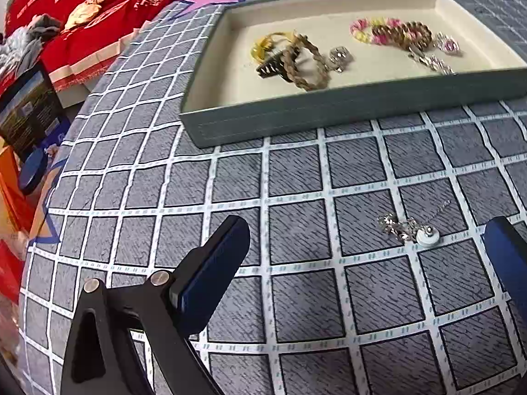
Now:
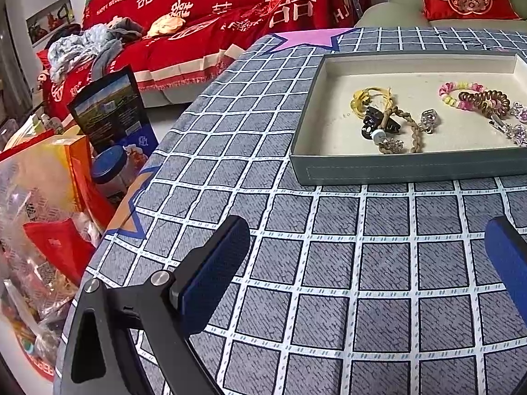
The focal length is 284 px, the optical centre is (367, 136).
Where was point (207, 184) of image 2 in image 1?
[109, 166]
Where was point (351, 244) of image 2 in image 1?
[256, 209]
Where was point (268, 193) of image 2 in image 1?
[165, 164]
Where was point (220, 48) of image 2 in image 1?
[134, 27]
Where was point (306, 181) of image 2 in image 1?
[203, 143]
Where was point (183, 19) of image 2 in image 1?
[98, 4]
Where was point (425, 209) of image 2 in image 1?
[340, 156]
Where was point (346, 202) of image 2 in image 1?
[247, 160]
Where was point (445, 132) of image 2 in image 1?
[358, 69]
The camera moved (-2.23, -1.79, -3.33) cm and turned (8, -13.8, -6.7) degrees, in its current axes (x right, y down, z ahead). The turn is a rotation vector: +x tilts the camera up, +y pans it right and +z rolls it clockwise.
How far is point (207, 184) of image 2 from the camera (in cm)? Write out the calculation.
In image 1: (109, 166)
Lens distortion: too large to triangulate
Depth by eye ≈ 24.5 cm
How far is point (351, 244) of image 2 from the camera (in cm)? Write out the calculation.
In image 1: (256, 209)
Lens distortion: too large to triangulate
Depth by eye ≈ 19.4 cm
